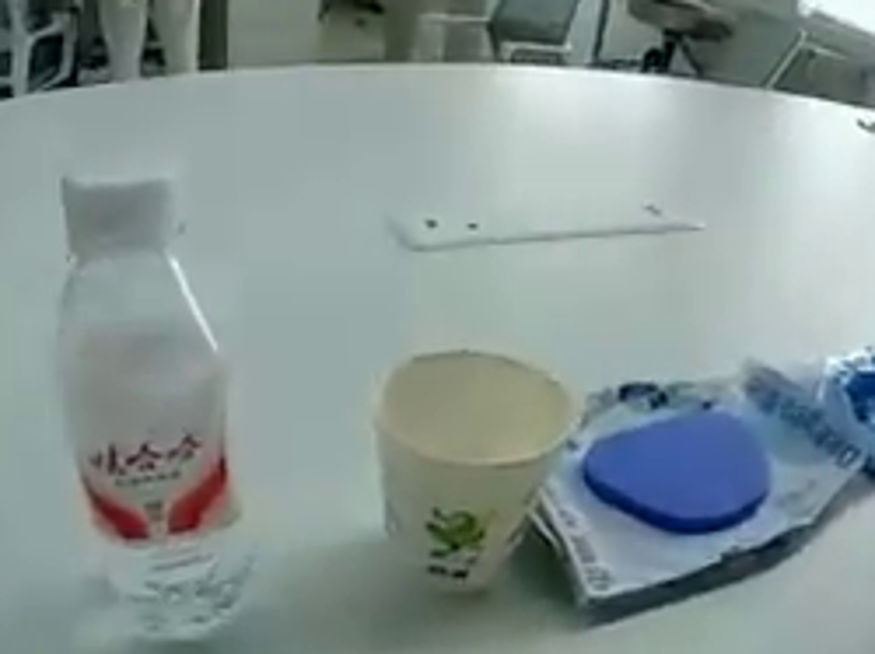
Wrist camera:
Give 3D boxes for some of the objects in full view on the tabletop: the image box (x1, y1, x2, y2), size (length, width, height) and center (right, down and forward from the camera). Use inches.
- paper cup: [374, 350, 578, 591], [2.9, 2.5, 3.1], [0.5, 2.5, 11.2] in

